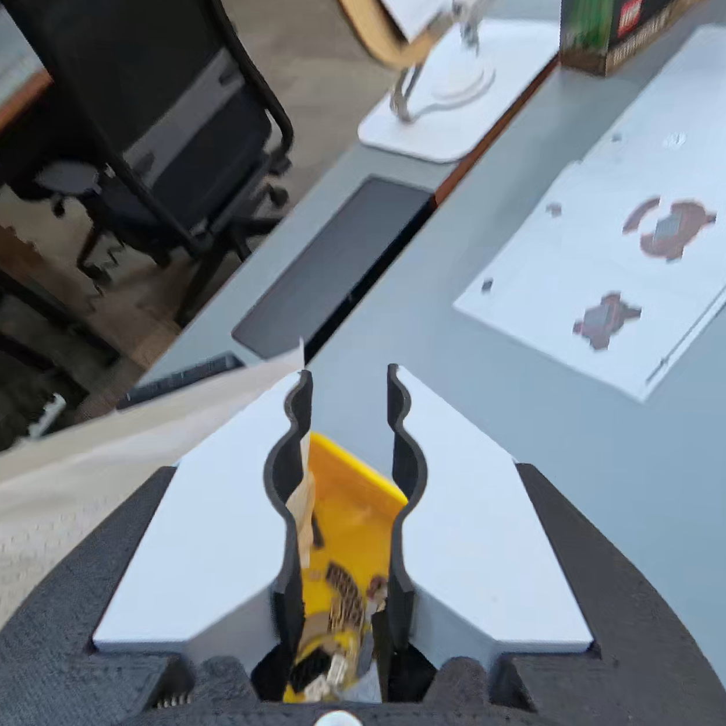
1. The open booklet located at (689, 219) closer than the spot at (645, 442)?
No.
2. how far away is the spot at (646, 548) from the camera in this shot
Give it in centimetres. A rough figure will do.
29 cm.
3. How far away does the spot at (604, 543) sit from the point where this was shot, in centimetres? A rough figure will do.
8 cm.
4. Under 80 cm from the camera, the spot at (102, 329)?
No.
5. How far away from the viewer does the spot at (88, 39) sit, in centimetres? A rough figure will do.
95 cm.
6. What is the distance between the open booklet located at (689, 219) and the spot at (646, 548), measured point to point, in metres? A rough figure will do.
0.26 m.
